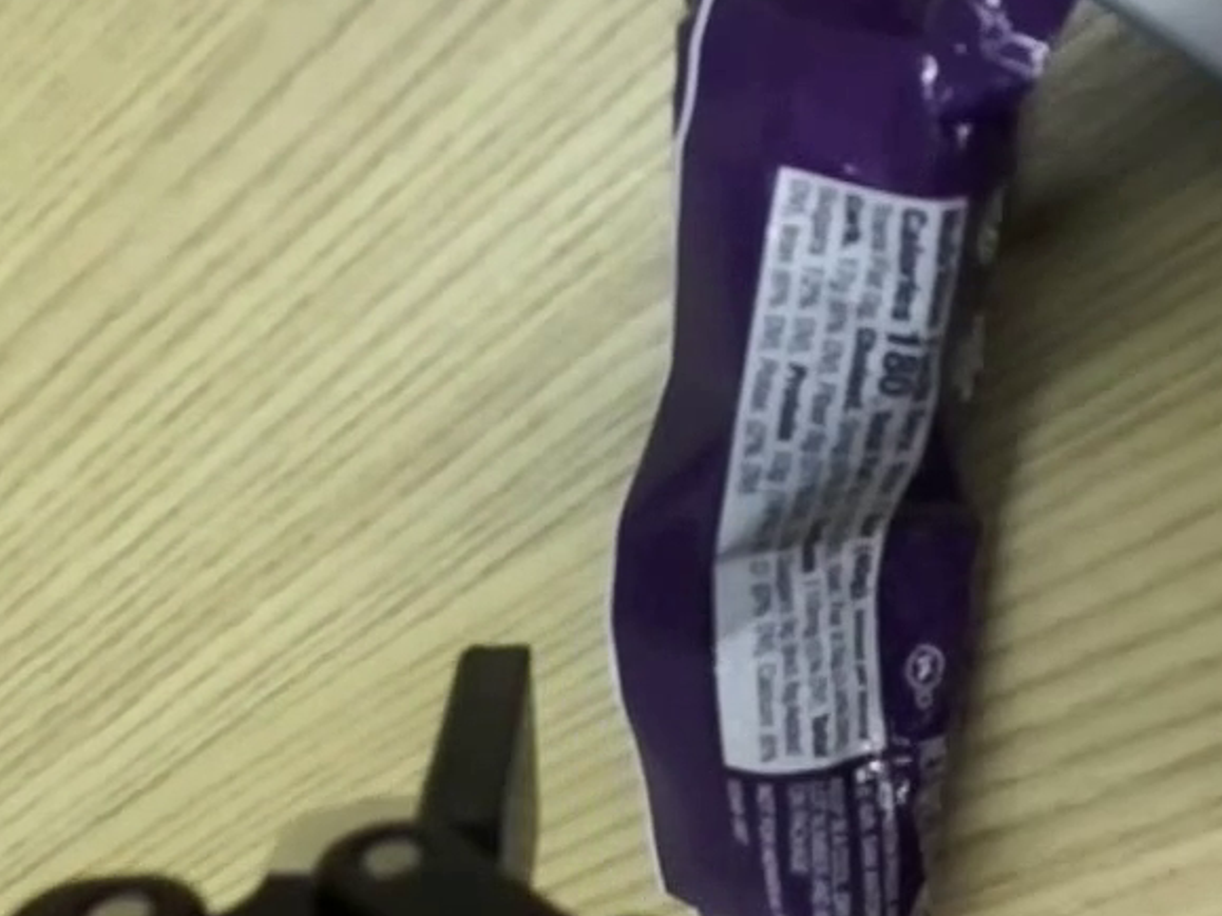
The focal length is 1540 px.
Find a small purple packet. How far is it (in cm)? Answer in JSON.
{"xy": [790, 598], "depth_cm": 17.2}
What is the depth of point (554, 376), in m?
0.202
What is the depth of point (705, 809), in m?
0.187
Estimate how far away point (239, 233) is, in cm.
20.6
